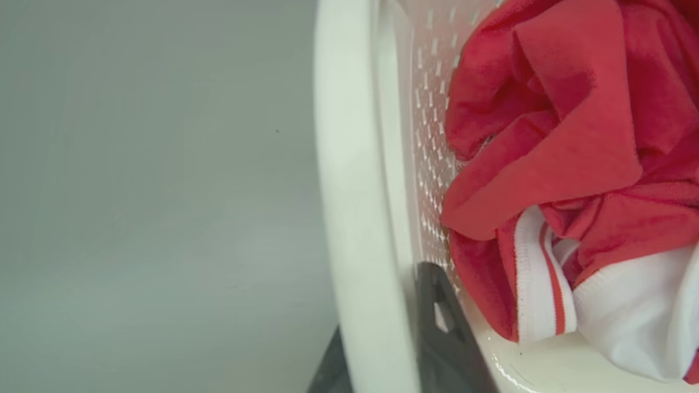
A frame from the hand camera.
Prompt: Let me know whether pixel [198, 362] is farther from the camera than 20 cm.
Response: yes

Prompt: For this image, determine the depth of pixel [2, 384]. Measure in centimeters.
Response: approximately 38.1 cm

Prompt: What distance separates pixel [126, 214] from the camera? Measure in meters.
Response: approximately 0.394 m

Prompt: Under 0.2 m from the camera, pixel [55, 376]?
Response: no

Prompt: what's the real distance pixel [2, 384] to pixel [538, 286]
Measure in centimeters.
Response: approximately 45.2 cm

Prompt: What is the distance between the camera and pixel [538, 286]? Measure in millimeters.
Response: approximately 157 mm

